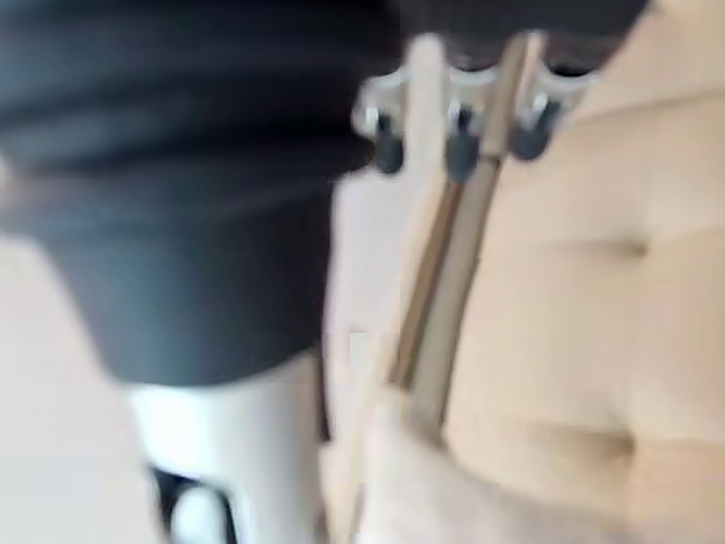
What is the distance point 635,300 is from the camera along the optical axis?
460mm

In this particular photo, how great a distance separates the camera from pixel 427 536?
0.216ft

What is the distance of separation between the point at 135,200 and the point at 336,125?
0.082 feet

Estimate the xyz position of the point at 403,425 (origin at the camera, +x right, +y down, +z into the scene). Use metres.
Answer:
(0.009, 0.034, 0.103)

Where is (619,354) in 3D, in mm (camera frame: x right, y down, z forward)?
(245, 78, 436)

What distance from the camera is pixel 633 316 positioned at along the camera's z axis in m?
0.45

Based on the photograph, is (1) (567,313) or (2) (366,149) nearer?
(2) (366,149)

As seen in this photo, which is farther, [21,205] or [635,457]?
[635,457]

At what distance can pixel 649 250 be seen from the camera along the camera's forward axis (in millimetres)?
485

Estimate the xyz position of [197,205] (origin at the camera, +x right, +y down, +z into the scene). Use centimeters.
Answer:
(-1.8, -0.7, 5.4)

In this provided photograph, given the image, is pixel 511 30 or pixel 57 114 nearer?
pixel 57 114

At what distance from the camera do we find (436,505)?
0.221 ft

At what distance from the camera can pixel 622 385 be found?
419mm

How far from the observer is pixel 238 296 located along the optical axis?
6.1 cm

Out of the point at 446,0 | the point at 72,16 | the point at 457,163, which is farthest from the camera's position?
the point at 457,163

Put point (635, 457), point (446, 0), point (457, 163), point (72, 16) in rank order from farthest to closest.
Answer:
point (635, 457) > point (457, 163) > point (446, 0) > point (72, 16)

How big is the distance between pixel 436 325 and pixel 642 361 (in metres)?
0.23

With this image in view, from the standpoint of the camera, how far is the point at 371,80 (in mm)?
64

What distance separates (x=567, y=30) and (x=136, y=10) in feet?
0.21

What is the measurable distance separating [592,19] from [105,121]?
0.235 feet

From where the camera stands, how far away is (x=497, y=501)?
7.3 centimetres

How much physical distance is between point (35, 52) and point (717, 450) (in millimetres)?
464

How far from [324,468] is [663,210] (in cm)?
54.4
